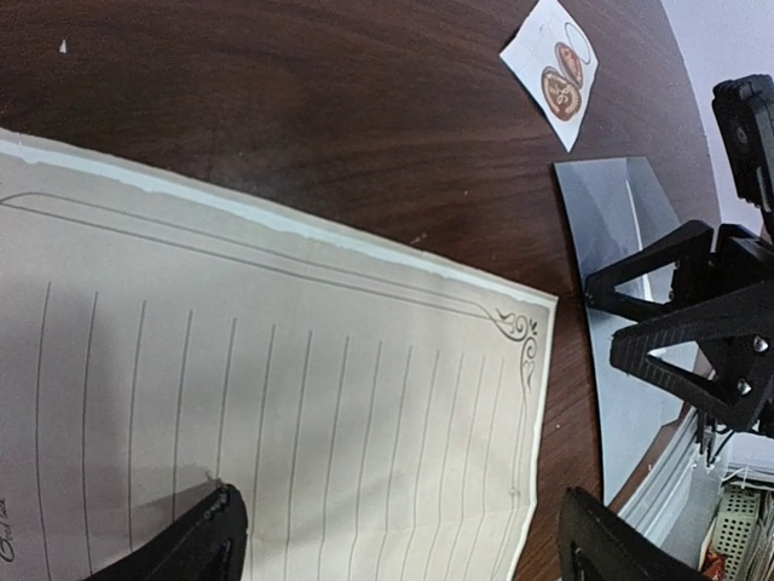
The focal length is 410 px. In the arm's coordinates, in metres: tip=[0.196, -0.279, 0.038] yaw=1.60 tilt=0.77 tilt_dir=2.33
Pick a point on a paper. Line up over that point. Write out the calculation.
Paper: pixel (200, 333)
Going straight down, the gripper lands at: (340, 476)
Error right in the picture ≈ -0.042 m
Error up in the picture ≈ 0.045 m
Picture right, in the arm's axes = (cos(yaw), sin(yaw)) = (cos(1.60), sin(1.60)) = (-0.029, 1.000)
Picture up, in the arm's axes = (-sin(yaw), cos(yaw)) = (-1.000, -0.029)
Move = error right × picture right + error up × picture up = -0.042 × (-0.029, 1.000) + 0.045 × (-1.000, -0.029) = (-0.044, -0.043) m
New position = tip + move = (0.196, -0.279) + (-0.044, -0.043) = (0.152, -0.322) m
Length of the move = √((-0.044)² + (-0.043)²) = 0.062 m
Already lined up (within 0.02 m)? 0.062 ≥ 0.02, so no
